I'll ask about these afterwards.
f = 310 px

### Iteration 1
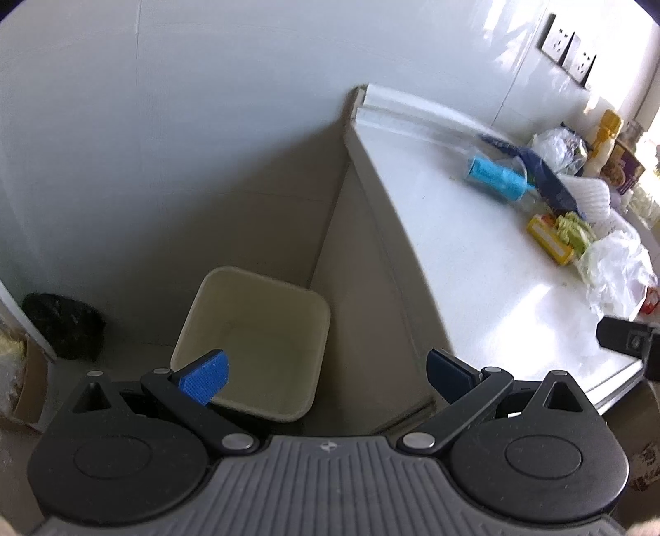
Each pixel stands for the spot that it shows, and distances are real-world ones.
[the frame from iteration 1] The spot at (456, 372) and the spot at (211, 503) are 96 mm apart.
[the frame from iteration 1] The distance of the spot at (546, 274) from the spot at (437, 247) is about 145 mm.

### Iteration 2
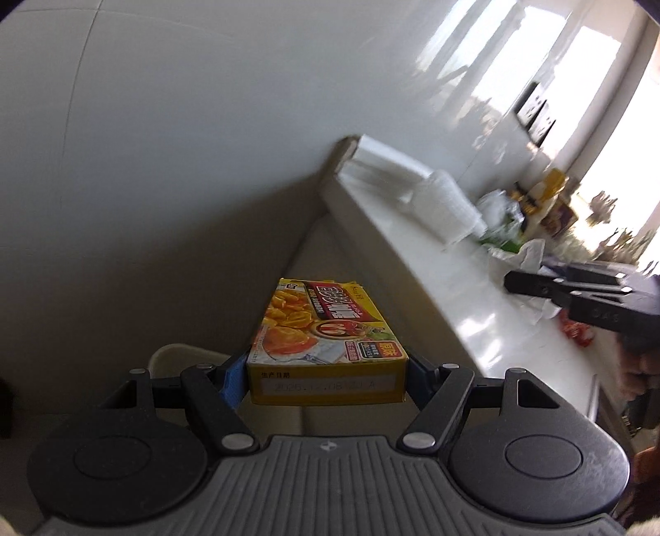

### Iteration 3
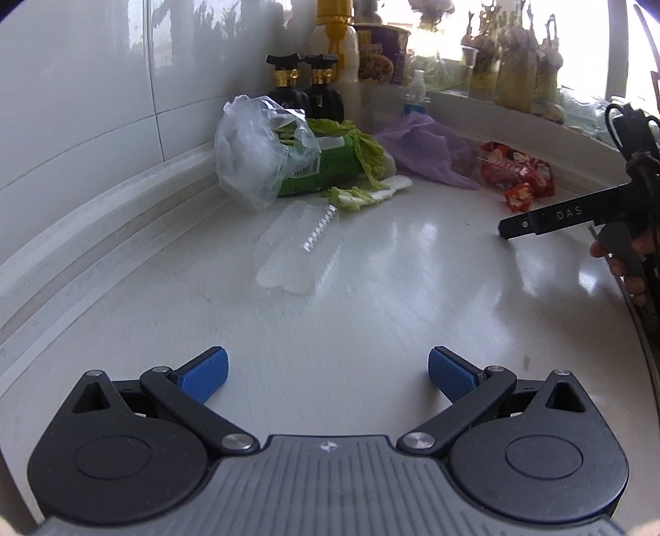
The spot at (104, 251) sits 174 mm from the camera.
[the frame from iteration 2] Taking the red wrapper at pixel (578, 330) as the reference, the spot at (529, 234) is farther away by 149 mm.
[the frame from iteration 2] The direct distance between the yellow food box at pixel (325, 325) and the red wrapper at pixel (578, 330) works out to 531 mm.
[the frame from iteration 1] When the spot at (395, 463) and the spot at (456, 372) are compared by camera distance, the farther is the spot at (456, 372).
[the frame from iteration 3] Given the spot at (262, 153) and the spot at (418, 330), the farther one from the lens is the spot at (262, 153).
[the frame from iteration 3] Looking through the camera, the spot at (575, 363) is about 123 mm away.
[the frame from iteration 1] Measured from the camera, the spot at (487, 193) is 346 mm away.
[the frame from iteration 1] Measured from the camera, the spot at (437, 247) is 245 mm away.
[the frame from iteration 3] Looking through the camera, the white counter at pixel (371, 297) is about 169 mm away.
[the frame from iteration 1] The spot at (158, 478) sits 41 mm from the camera.
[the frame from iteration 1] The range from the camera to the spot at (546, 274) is 266 mm.
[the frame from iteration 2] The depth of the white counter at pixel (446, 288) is 262 mm.
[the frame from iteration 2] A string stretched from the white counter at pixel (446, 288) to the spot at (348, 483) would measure 240 mm.
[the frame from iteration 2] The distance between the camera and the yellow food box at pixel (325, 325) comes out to 144 mm.
